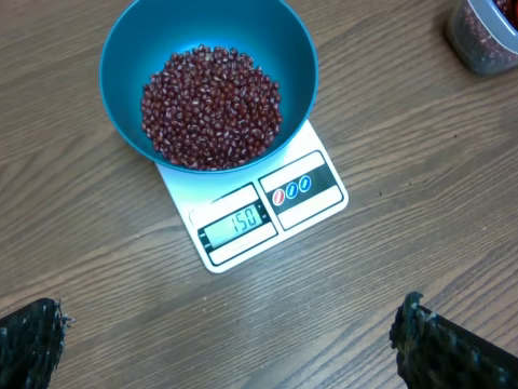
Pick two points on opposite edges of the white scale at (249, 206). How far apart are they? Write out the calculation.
Physical size ≈ 15.3 cm
Opposite edges: (183, 222), (325, 151)
Apparent size = sqrt((325 - 183)^2 + (222 - 151)^2) = 159 px
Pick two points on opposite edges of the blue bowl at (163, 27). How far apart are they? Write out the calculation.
Physical size ≈ 16.7 cm
Opposite edges: (100, 86), (317, 86)
Apparent size = 317 - 100 = 217 px
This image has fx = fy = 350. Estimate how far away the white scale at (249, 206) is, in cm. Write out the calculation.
Distance from the camera = focal length * physical size / apparent size = 350 * 15.3 / 159 = 33.7 cm
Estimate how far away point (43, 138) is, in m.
0.36
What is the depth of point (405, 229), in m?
0.35
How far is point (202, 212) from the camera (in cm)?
32.9
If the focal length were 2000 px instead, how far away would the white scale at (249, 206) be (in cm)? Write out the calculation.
Distance from the camera = focal length * physical size / apparent size = 2000 * 15.3 / 159 = 192.5 cm
